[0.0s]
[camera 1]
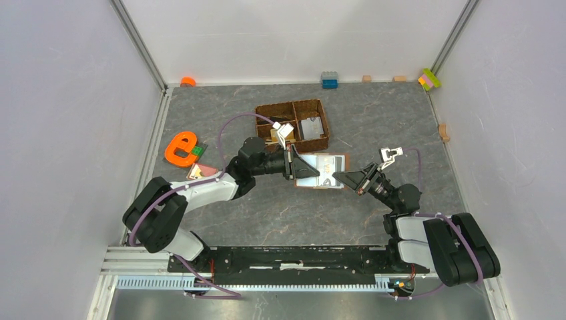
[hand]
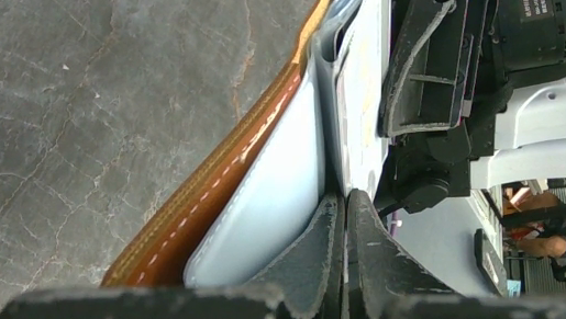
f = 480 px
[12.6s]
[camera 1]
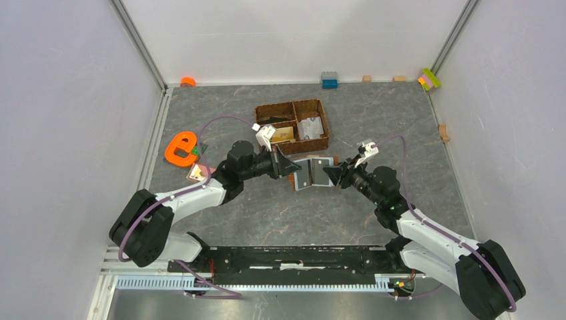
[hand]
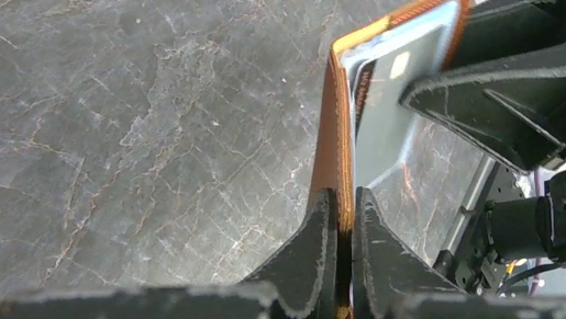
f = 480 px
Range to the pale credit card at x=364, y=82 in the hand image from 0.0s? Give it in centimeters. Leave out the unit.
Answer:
15.5
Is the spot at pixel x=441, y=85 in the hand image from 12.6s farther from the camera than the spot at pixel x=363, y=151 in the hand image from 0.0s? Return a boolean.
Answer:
true
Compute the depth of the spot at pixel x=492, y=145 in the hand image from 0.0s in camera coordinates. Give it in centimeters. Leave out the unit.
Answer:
35.8
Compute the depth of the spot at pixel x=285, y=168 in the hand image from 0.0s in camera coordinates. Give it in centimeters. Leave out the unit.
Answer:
11.3
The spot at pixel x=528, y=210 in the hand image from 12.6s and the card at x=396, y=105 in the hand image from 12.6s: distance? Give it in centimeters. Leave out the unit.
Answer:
32.1
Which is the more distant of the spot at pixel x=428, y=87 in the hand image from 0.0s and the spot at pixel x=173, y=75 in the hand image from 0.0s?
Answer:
spot at pixel x=173, y=75 in the hand image from 0.0s
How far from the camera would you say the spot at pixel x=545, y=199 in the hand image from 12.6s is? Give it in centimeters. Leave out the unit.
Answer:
43.7
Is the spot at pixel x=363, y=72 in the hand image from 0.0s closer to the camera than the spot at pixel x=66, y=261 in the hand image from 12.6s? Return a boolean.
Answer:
true
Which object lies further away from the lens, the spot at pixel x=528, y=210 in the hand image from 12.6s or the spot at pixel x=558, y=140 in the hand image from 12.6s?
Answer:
spot at pixel x=528, y=210 in the hand image from 12.6s
